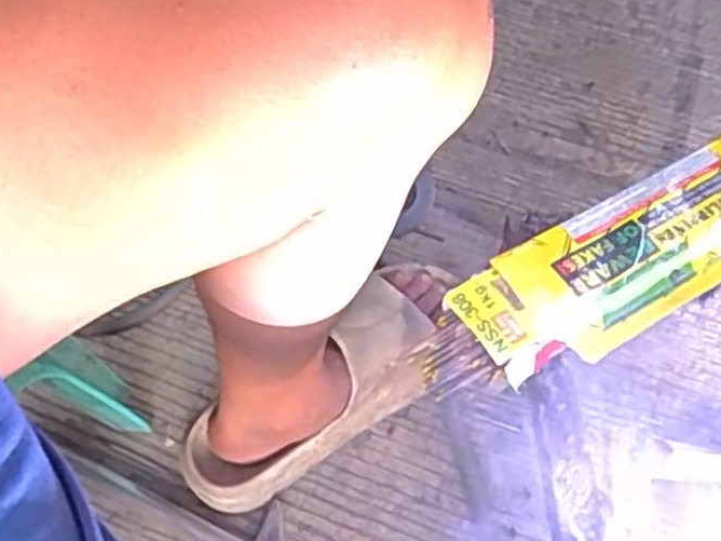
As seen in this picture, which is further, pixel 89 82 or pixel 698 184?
pixel 698 184

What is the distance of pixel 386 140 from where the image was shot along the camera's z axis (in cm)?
31.2

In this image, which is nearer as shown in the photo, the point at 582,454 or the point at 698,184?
the point at 582,454

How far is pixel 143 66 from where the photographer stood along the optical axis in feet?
0.876

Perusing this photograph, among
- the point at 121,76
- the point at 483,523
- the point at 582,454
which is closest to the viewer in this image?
the point at 121,76

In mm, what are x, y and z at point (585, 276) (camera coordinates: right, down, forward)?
(126, 3, 443)

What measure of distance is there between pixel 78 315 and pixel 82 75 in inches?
4.87

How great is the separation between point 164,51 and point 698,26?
0.898m

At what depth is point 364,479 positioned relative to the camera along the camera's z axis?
71.5 centimetres

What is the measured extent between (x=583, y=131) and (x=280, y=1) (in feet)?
2.334

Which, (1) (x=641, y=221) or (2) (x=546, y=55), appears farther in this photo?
(2) (x=546, y=55)

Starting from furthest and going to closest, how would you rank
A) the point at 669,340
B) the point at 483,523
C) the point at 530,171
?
the point at 530,171 → the point at 669,340 → the point at 483,523

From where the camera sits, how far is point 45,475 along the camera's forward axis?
304 millimetres

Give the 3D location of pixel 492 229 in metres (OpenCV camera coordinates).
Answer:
(0.139, -0.043, 0.831)

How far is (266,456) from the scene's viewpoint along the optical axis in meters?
0.680

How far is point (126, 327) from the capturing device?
0.792 meters

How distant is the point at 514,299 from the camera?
436 millimetres

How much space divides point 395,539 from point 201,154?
49.6 centimetres

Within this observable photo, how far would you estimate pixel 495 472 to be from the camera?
28.15 inches

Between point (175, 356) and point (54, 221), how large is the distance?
49.0 cm

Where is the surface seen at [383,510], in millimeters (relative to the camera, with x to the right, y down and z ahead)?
(21, 206, 702)

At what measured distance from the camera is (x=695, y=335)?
77.2cm

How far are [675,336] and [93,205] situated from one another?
0.628m
